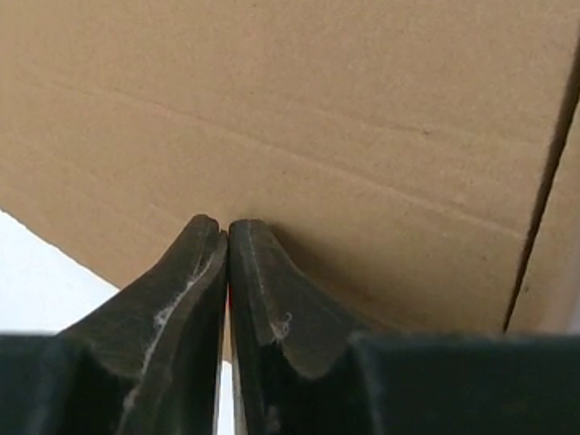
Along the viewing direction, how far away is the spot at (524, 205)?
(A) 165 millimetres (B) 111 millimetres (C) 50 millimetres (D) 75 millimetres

(B)

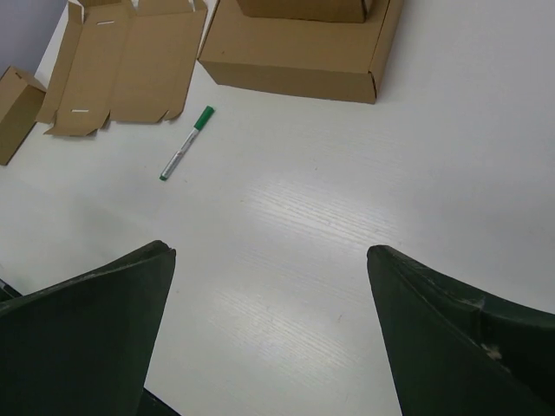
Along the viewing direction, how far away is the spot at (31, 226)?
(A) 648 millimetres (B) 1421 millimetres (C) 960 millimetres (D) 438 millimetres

(A)

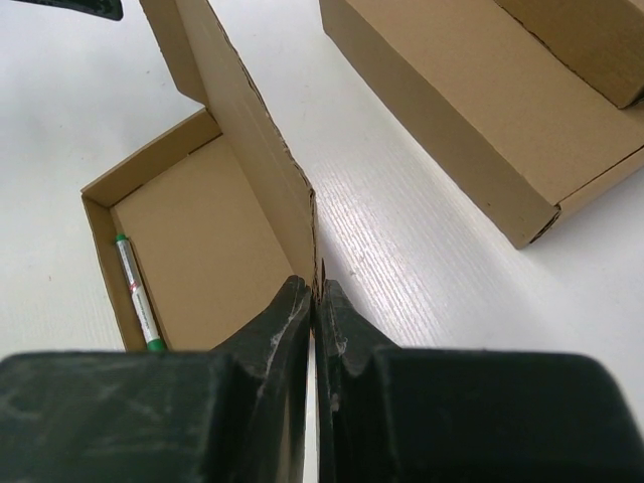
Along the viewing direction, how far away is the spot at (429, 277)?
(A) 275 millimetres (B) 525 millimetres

(A)

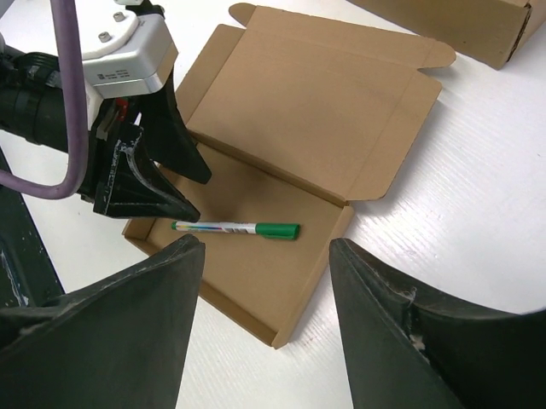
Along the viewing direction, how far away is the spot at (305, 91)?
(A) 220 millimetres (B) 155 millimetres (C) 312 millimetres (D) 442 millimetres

(C)

